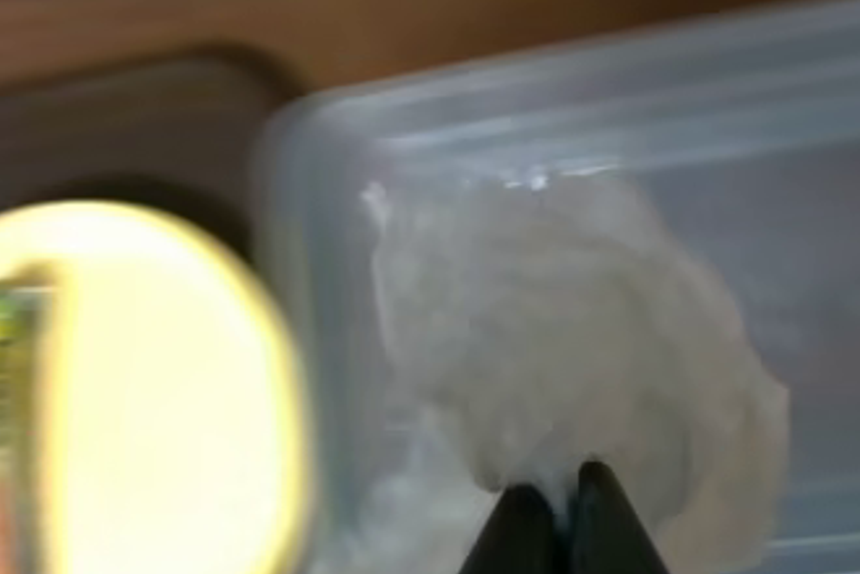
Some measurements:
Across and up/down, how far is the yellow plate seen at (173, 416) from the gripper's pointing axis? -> 5 inches left, then 5 inches down.
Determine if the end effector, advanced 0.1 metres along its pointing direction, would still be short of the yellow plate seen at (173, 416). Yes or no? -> Yes.
